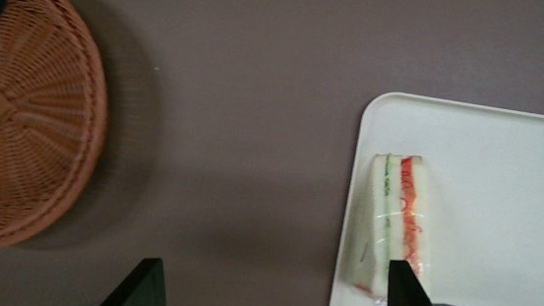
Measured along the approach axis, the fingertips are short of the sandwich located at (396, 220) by 18 centimeters.
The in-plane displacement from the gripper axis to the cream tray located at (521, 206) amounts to 23 centimeters right and 5 centimeters down.
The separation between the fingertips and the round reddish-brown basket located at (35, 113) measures 38 centimeters.
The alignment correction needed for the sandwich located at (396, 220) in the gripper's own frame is 9 centimeters right and 5 centimeters down.
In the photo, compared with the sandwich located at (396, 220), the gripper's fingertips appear lower.
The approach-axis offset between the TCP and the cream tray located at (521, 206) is 21 centimeters.
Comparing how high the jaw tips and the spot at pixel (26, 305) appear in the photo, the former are higher.
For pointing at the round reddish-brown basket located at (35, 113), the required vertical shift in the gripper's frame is up.
